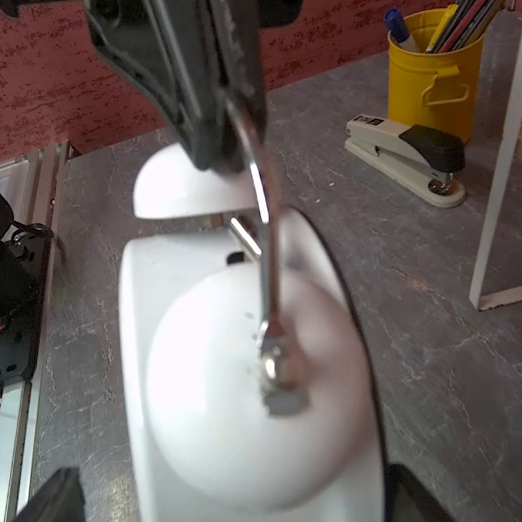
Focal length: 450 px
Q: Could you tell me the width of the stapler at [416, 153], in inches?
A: Looks like 2.4 inches.
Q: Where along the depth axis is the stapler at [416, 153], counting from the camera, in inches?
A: About 17.8 inches.
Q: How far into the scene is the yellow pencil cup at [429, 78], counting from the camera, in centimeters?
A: Looks like 44.4 centimeters.
